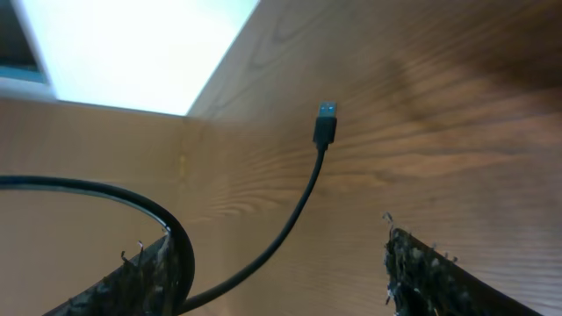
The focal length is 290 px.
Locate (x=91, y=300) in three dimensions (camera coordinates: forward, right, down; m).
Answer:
(0.060, -0.040, 0.031)

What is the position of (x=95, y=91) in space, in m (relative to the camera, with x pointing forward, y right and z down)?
(0.773, -0.501, -0.177)

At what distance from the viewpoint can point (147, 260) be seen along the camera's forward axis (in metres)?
0.081

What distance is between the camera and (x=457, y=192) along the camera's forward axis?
0.613ft

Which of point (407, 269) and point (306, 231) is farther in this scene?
point (306, 231)

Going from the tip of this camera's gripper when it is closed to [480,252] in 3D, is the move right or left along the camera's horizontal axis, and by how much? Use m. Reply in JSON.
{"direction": "right", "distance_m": 0.124}

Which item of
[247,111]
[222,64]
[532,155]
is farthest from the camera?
[222,64]

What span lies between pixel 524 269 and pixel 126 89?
0.861m

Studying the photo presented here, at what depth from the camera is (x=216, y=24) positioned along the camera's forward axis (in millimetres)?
539

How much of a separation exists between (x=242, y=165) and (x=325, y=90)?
23.4 cm

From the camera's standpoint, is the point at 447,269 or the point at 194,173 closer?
the point at 447,269

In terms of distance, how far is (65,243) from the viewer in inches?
28.52

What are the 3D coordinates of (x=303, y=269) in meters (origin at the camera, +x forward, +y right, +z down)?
(0.328, 0.029, 0.131)

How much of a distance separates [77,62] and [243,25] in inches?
16.17

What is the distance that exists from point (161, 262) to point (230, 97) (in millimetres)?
514

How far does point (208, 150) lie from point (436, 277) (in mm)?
653

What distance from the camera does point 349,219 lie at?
27.1cm

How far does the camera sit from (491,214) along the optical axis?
169 mm

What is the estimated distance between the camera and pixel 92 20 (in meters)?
0.520

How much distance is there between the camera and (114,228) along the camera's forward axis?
787 millimetres

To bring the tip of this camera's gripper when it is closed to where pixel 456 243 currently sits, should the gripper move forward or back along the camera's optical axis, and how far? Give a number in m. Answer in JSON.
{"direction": "forward", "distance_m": 0.090}

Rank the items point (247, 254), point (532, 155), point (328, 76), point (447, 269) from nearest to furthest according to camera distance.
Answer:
1. point (447, 269)
2. point (532, 155)
3. point (328, 76)
4. point (247, 254)

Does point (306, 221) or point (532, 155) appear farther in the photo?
point (306, 221)

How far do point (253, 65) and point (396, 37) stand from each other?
11.60 inches

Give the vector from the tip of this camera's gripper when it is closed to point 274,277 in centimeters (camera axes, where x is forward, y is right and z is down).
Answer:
(28.6, -0.5, 12.8)

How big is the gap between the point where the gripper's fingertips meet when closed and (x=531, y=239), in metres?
0.149

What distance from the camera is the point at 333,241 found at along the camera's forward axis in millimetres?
287
